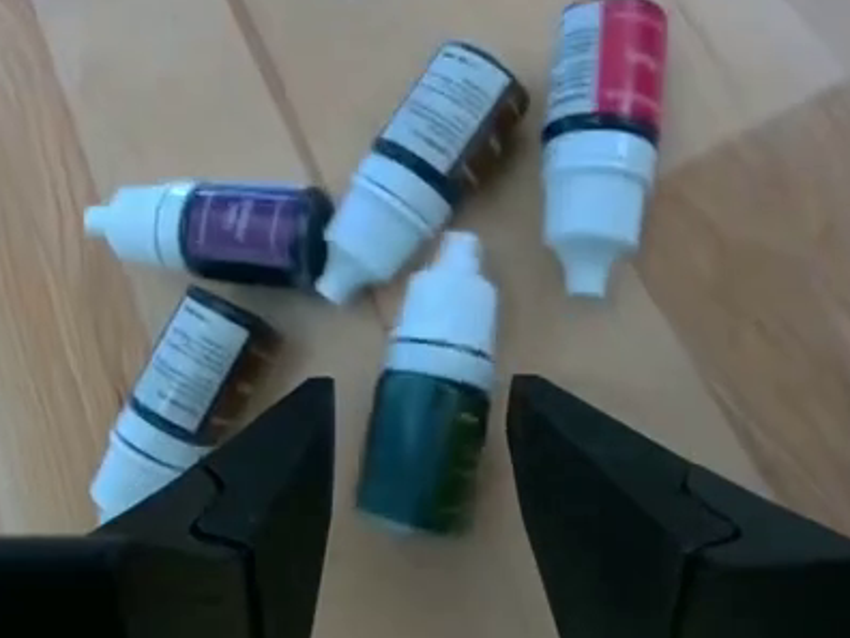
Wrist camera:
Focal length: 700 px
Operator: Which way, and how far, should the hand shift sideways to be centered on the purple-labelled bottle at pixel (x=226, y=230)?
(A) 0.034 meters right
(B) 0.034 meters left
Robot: B
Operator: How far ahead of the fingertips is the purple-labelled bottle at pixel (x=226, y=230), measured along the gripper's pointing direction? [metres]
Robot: 0.020 meters.
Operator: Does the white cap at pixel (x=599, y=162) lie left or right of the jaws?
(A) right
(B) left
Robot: A
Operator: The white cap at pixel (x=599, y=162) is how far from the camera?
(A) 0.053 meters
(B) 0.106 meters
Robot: B
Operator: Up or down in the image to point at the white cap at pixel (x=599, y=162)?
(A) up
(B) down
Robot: A
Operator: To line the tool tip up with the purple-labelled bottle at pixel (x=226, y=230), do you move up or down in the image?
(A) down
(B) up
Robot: B
